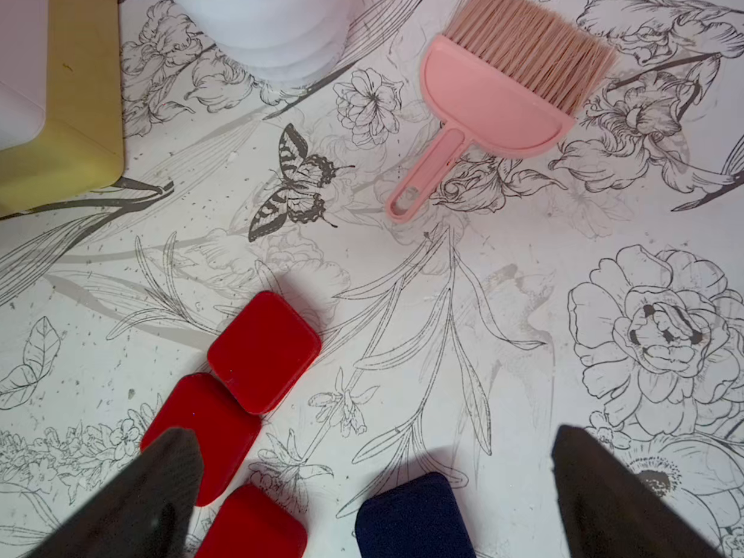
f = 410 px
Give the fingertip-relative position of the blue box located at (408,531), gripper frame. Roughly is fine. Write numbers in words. Right: eighteen millimetres, down: one hundred fifty-four millimetres and forward: sixty-seven millimetres.
